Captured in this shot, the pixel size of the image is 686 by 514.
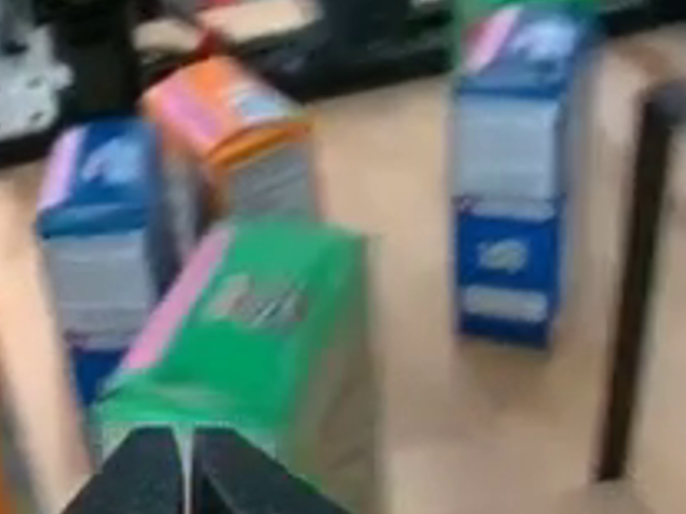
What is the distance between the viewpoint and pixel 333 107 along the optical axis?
67.2 cm

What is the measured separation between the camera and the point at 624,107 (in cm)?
64.3

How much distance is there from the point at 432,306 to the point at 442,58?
23.3cm

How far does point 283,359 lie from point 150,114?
0.236 meters

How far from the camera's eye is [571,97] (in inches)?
16.68

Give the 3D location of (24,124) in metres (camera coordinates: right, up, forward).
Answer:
(-0.195, 0.082, 0.641)

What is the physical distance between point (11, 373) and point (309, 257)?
27.4 cm

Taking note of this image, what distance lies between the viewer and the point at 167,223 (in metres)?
0.396

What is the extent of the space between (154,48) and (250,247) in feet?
1.616

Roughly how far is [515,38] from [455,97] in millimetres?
38

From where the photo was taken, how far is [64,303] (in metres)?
0.376

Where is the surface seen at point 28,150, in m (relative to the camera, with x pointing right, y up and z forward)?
(-0.194, 0.066, 0.643)

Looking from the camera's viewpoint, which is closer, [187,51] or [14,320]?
[14,320]

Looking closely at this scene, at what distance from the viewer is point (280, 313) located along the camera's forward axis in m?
0.238

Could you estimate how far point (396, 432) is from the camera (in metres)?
0.440

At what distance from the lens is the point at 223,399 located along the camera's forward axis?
216mm

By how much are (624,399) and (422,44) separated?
0.390 meters

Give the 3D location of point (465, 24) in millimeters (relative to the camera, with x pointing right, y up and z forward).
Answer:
(52, 105, 514)

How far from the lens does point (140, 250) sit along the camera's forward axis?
14.40 inches

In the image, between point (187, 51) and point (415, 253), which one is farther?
point (187, 51)
